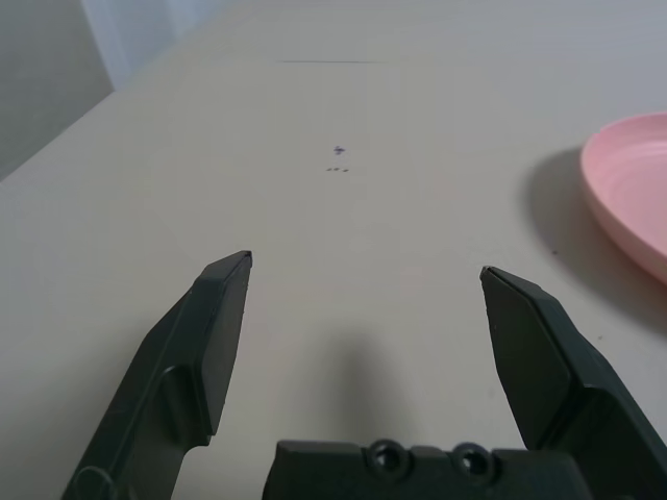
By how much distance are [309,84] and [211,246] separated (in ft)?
0.66

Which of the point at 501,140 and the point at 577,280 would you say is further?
the point at 501,140

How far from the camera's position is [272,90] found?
350 mm

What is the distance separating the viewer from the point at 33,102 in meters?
0.41

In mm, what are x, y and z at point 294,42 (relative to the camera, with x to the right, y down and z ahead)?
(-41, -226, 441)

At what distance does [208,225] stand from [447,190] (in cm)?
13.3

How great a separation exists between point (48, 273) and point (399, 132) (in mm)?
223

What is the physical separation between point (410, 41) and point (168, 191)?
29.7 cm

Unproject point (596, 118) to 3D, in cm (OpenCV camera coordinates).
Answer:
(18.0, -9.1, 27.8)

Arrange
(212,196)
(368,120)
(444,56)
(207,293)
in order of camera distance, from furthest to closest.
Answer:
(444,56)
(368,120)
(212,196)
(207,293)

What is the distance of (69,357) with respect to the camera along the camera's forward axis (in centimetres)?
16.6

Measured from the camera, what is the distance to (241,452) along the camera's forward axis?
139 millimetres

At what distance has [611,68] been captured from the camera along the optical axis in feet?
1.08

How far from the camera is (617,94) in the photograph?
30.1cm

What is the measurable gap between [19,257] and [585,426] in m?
0.26

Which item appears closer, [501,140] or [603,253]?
[603,253]

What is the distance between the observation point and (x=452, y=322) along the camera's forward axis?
0.550ft

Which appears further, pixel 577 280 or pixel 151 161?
pixel 151 161

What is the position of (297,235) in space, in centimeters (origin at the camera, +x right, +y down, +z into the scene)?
(-1.8, -0.9, 21.6)

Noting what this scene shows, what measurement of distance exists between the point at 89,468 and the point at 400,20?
1.671 feet

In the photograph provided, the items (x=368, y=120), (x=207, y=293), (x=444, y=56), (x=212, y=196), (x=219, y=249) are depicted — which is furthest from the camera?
(x=444, y=56)

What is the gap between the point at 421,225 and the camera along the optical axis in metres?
0.21

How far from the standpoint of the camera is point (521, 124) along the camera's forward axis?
0.28 meters
